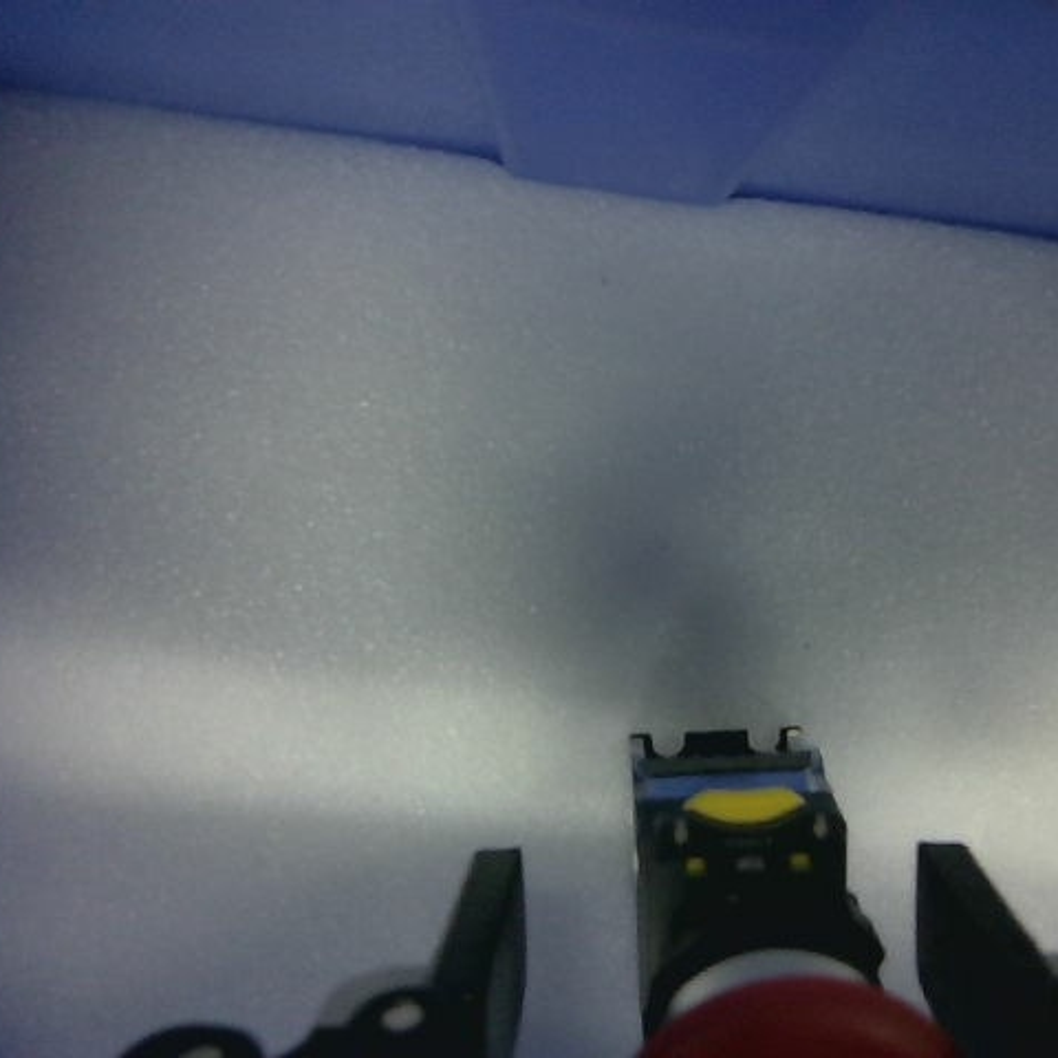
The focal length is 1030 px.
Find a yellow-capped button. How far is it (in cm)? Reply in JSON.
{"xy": [765, 805], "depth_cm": 13.5}
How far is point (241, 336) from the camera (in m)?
0.154
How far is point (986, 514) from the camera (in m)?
0.167
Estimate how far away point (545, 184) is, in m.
0.152
